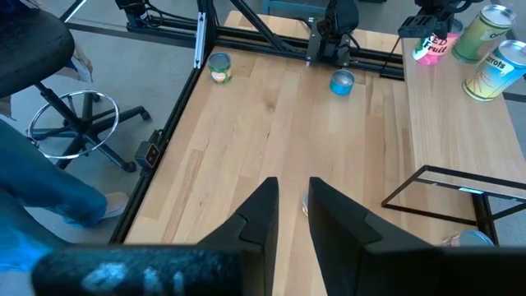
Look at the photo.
<question>How wide is the green-labelled can at pixel x=219, y=58 from the gripper's point of view, in millimetres? Number only.</question>
<answer>58</answer>
<question>Say the depth of the green-labelled can at pixel x=219, y=58. Give it in millimetres. Number only.</question>
<answer>723</answer>
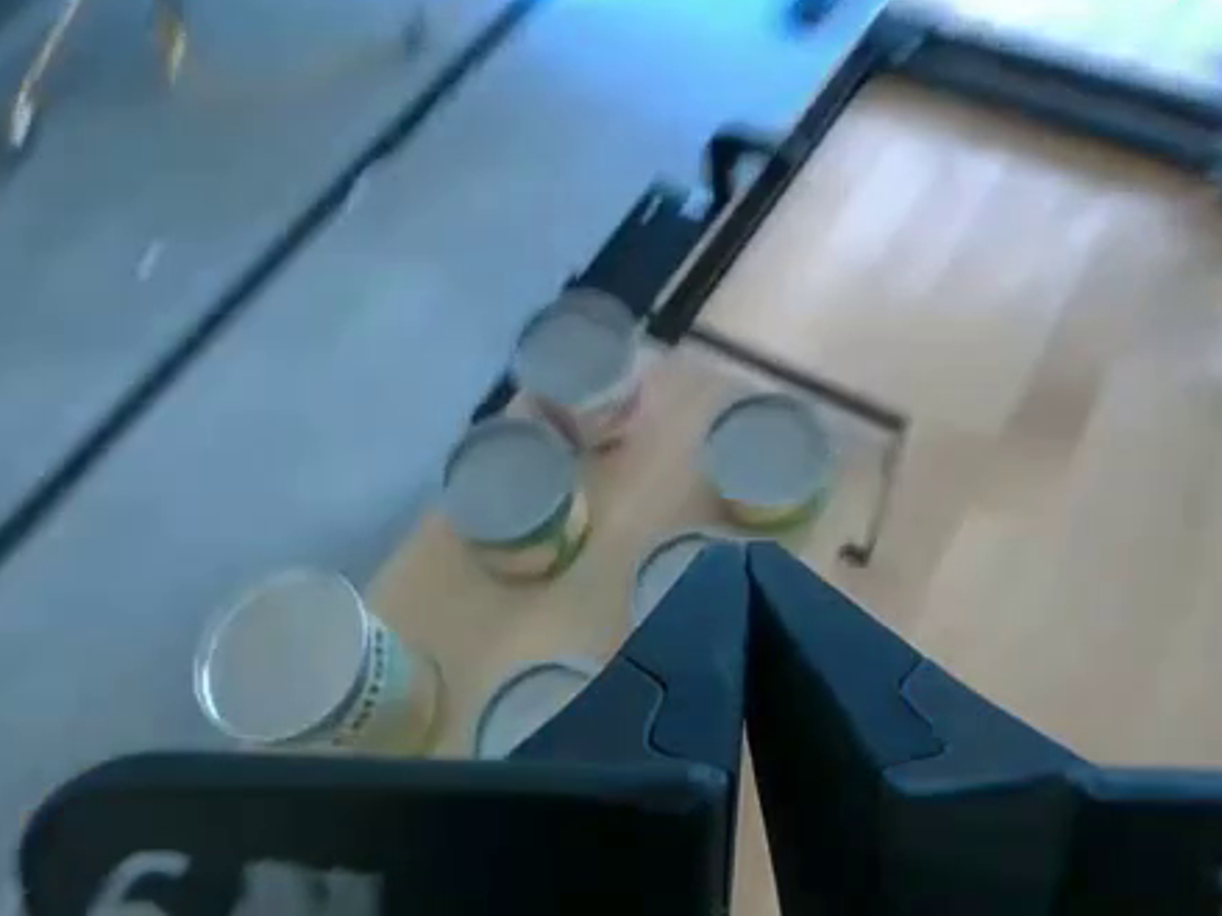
<question>How wide is the low yellow-green can at pixel x=516, y=499 from the gripper's point of view, in millimetres? Number only.</question>
<answer>66</answer>
<question>Say the depth of the low yellow-green can at pixel x=516, y=499. Give it in millimetres. Number only.</question>
<answer>414</answer>
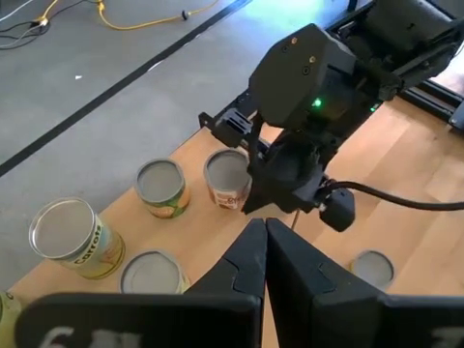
<question>Say the depth of the green-labelled can at pixel x=162, y=189. Give it in millimetres. Number only.</question>
<answer>402</answer>
